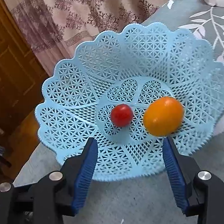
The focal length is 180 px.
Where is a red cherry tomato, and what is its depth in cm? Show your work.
Location: (121, 115)
Edge pixels: (118, 104), (124, 126)
Apparent size = √((124 − 118)² + (126 − 104)²) = 23 px
True size ≈ 2.6 cm
Depth = focal length × true size / apparent size = 180 × 2.6 / 23 = 20.3 cm
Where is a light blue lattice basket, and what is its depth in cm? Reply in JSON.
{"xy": [79, 90], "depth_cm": 25.1}
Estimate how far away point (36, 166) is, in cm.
22.1
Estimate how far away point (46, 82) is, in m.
0.219
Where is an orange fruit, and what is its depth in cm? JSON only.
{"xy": [163, 116], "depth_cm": 17.3}
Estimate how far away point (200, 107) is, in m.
0.180
